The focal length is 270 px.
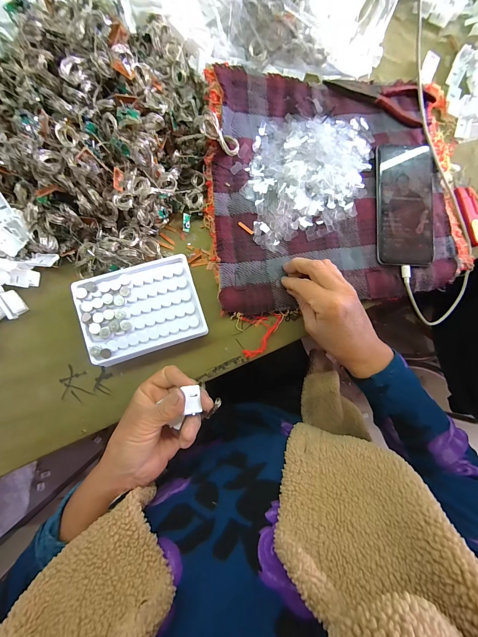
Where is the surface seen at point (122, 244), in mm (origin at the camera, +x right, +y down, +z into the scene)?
(-135, -86, 314)

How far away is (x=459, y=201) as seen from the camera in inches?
14.54

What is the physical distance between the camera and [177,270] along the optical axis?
1.023ft

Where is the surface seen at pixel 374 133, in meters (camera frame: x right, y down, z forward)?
(0.183, -0.248, 0.363)

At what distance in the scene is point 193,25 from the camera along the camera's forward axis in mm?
336

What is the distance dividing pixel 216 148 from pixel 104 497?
39.4cm

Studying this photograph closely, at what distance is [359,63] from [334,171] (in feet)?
0.53

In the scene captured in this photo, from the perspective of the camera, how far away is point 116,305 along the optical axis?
29.8cm

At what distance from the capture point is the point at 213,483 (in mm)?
271

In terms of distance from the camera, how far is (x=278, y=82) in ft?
1.12

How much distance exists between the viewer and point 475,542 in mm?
212

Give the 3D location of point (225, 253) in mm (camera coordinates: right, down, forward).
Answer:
(-16, -79, 332)

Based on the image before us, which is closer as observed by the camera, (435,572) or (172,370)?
(435,572)

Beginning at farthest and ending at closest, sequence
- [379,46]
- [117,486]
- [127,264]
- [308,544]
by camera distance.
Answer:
[379,46] > [127,264] > [117,486] > [308,544]

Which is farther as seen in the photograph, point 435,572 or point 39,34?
point 39,34

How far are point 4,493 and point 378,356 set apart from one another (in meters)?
1.16

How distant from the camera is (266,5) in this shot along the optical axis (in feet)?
1.11

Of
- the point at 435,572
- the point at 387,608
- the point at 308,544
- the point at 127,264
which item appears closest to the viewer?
the point at 387,608

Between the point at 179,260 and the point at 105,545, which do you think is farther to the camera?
the point at 179,260

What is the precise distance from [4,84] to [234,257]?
11.76 inches

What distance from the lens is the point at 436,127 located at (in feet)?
1.25

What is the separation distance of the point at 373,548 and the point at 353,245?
311 millimetres

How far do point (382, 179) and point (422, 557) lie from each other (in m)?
0.39
